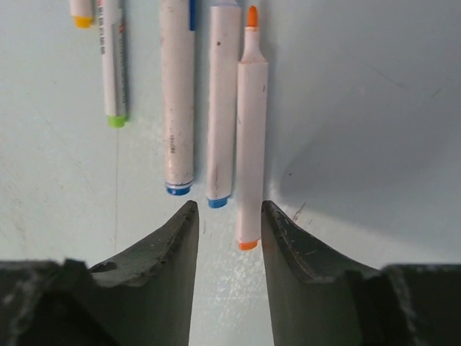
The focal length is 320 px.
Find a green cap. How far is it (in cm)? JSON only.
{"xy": [115, 120], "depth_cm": 17.3}
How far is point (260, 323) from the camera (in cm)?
19.7
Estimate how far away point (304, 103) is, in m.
0.13
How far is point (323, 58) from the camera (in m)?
0.12
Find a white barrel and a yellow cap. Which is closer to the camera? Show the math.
White barrel: pixel (169, 12), depth: about 12.8 cm
Yellow cap: pixel (83, 21), depth: about 16.0 cm
Depths: 12.8 < 16.0
Closer to the camera: white barrel
